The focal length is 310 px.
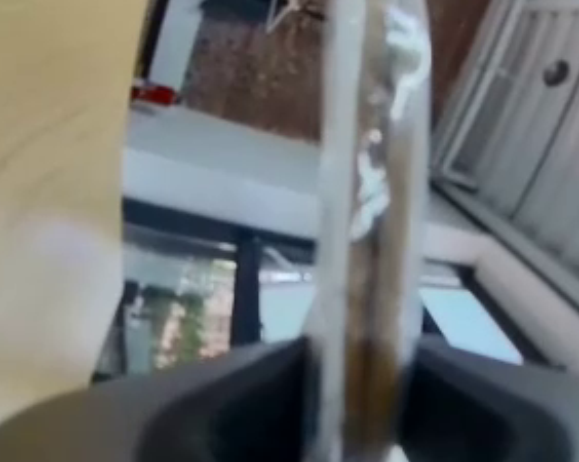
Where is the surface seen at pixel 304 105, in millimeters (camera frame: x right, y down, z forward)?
(103, -992, 2327)

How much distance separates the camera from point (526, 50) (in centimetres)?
186.0

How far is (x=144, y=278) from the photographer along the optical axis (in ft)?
4.785

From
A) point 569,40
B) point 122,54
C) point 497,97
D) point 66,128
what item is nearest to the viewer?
point 66,128

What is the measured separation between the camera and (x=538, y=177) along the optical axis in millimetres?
1747

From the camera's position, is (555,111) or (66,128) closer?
(66,128)

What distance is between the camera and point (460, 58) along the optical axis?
2.172 metres

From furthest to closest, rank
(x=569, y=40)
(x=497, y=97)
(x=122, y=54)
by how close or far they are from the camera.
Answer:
(x=497, y=97) → (x=569, y=40) → (x=122, y=54)

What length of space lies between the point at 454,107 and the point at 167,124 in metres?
2.237

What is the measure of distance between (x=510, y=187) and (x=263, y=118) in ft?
6.692

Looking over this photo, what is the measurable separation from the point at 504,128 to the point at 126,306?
286.9 cm

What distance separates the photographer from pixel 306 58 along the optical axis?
2128 millimetres

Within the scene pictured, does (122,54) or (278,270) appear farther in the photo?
(278,270)

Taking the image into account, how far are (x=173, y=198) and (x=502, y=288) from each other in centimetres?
197.8

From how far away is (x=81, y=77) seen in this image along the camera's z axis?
246mm

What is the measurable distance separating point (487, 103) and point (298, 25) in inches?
72.74

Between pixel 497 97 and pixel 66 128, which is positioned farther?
pixel 497 97

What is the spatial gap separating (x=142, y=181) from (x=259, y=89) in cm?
127.6

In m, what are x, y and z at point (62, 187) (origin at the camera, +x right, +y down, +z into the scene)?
(-0.224, -0.036, 0.278)

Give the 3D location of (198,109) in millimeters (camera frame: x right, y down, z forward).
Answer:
(-729, -914, 2276)

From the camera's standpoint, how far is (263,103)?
229.1cm

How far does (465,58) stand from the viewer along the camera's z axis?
217.3cm

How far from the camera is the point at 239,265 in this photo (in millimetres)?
1418
